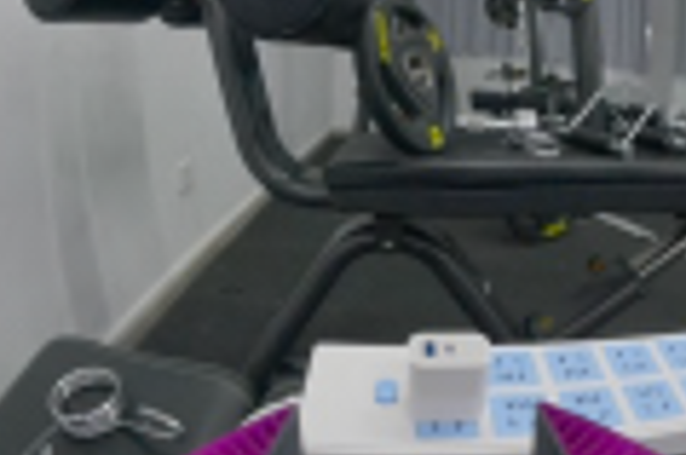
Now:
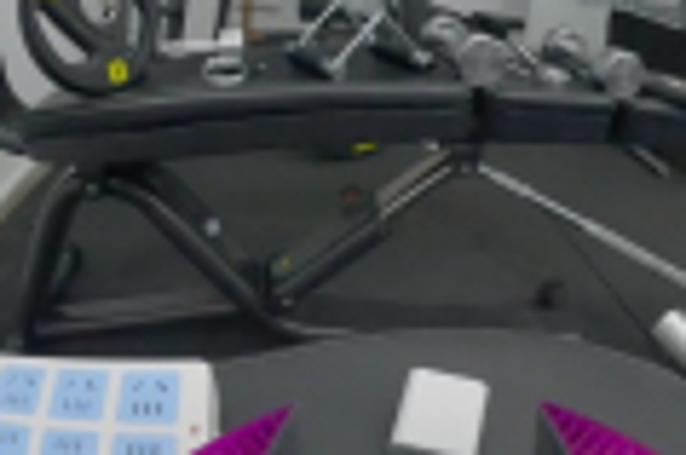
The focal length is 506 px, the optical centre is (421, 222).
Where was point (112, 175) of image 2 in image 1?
[406, 232]
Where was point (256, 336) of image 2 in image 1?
hidden
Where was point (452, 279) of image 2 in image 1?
hidden
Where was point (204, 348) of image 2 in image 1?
hidden
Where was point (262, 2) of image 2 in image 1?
hidden
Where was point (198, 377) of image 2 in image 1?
out of view
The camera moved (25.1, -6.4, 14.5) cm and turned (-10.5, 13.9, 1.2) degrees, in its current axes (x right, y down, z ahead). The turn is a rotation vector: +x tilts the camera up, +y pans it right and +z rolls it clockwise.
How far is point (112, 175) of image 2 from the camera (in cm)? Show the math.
In image 1: (406, 232)
Lens distortion: too large to triangulate
Estimated depth ≈ 68.2 cm
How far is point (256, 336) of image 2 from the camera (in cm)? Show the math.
In image 1: hidden, so can't triangulate
Estimated depth ≈ 95.5 cm
